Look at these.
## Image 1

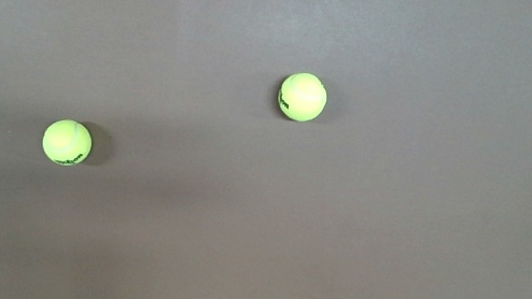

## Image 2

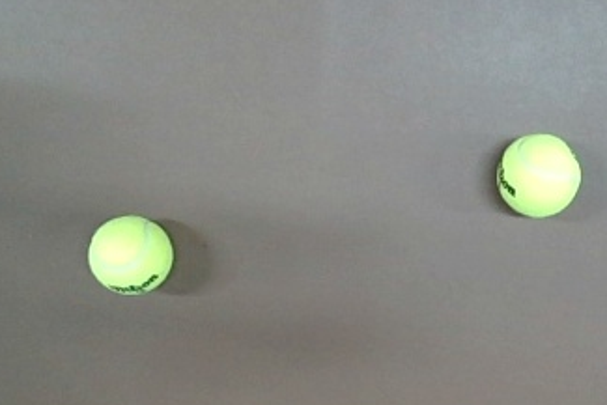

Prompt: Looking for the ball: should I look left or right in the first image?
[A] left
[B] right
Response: [A]

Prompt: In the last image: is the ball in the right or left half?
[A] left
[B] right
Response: [B]

